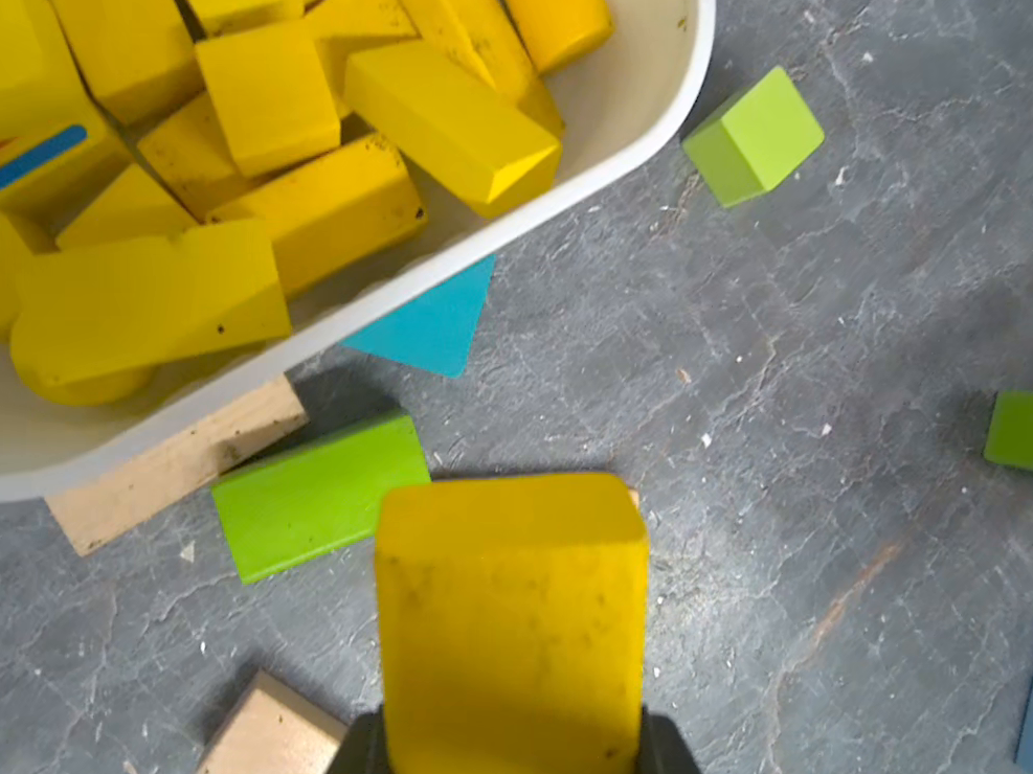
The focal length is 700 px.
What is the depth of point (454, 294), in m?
0.212
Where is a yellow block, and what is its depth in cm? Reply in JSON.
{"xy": [513, 601], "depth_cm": 7.5}
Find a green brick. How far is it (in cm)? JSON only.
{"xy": [309, 502], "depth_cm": 20.3}
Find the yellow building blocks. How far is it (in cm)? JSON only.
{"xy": [167, 37], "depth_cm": 19.3}
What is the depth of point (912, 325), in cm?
28.5
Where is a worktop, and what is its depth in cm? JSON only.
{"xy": [1020, 78], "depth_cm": 29.8}
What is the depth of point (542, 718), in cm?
7.8
